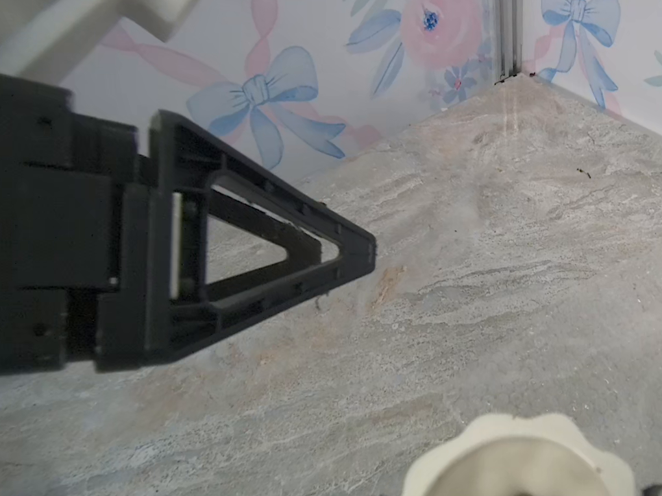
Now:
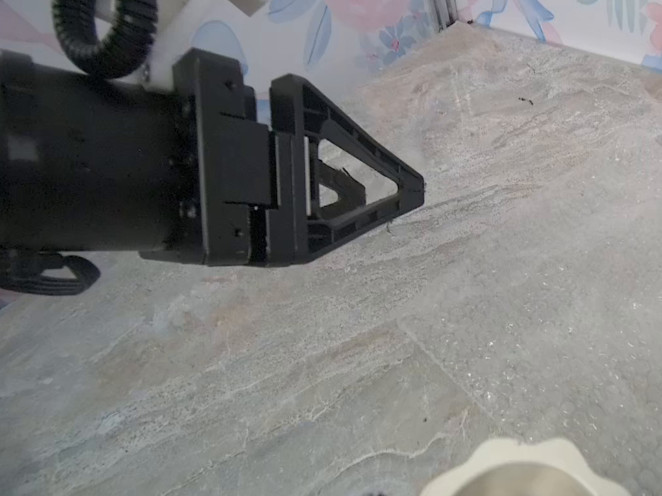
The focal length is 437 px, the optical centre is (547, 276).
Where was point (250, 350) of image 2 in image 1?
[291, 399]
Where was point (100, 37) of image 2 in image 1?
moved
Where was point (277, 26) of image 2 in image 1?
[350, 57]
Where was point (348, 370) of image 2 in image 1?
[388, 442]
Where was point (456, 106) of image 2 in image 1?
[516, 166]
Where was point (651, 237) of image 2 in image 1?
out of view
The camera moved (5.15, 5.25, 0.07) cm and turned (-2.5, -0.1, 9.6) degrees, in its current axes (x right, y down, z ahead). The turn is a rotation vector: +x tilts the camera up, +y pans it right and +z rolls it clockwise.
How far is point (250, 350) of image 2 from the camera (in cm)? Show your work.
In image 1: (291, 399)
Lens distortion: small, but non-square pixels can throw off triangulation
Depth ≈ 34.4 cm
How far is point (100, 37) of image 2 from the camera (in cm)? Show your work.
In image 1: it moved, so can't triangulate
Depth ≈ 14.5 cm
